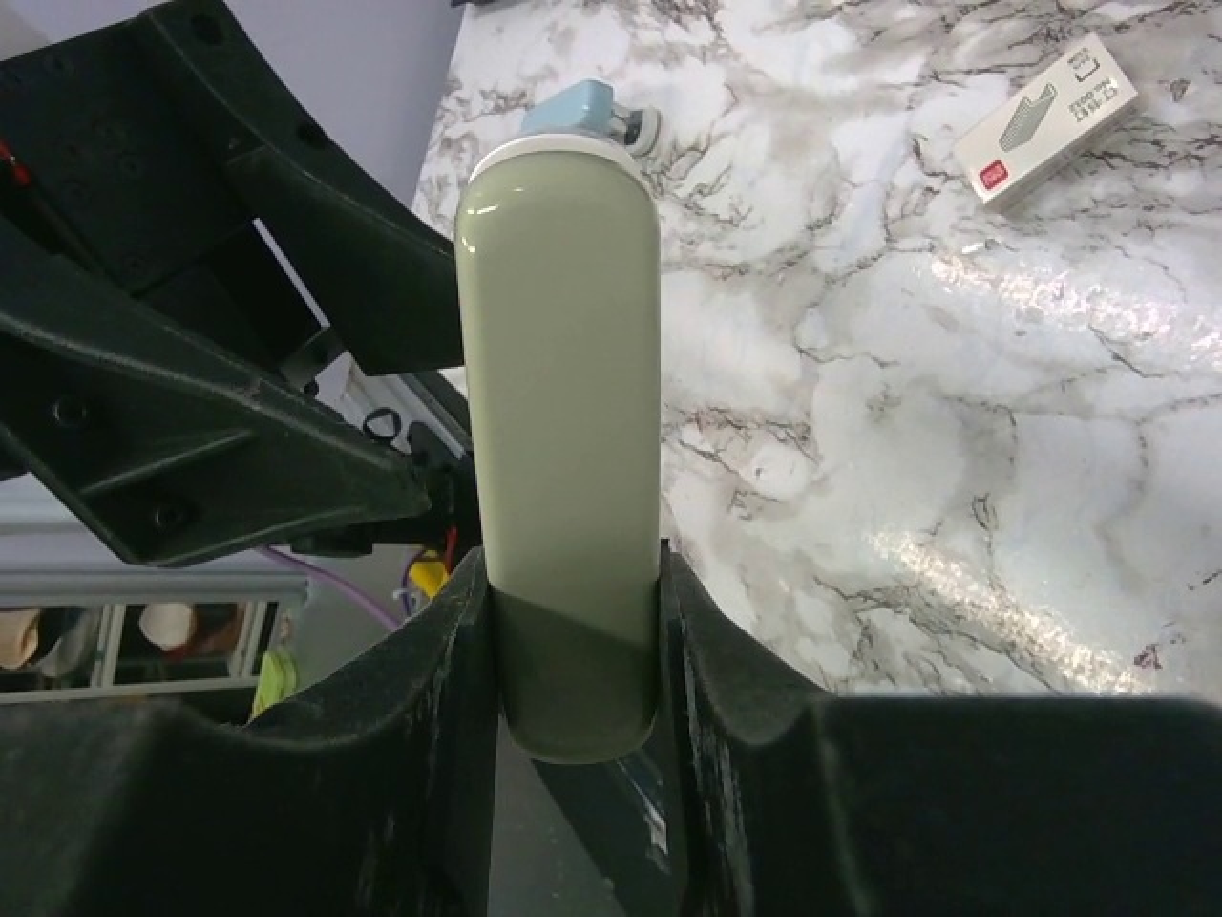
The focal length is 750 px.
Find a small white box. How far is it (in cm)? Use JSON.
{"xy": [1079, 96], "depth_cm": 25.0}
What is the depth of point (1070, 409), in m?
0.258
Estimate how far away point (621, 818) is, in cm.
41.2
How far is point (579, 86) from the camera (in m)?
0.425
